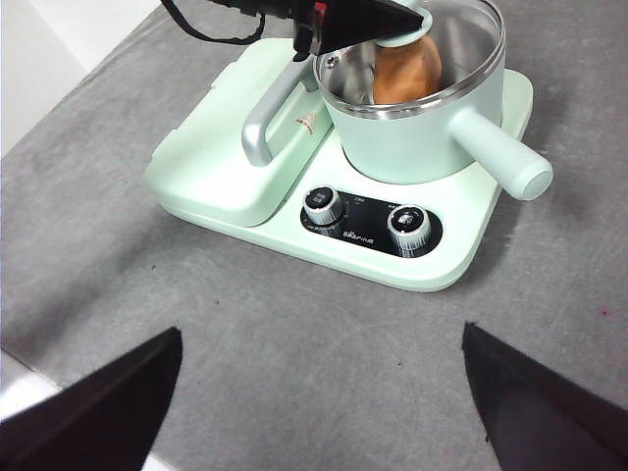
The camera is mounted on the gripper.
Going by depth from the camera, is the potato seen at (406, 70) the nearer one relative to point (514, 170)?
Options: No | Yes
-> No
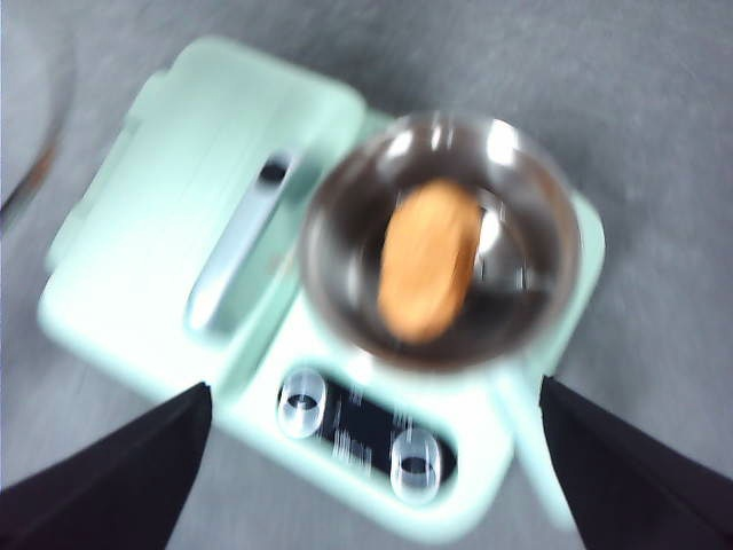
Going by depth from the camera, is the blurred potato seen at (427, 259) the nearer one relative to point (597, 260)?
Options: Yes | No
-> Yes
